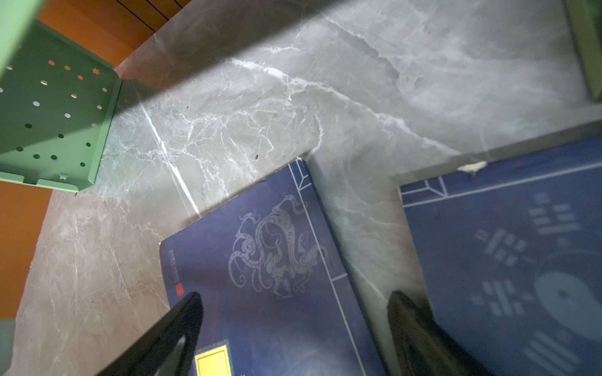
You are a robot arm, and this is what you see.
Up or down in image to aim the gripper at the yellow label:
down
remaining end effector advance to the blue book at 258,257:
0.035 m
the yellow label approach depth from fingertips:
0.007 m
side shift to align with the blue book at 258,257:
left by 0.020 m
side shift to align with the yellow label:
left by 0.048 m
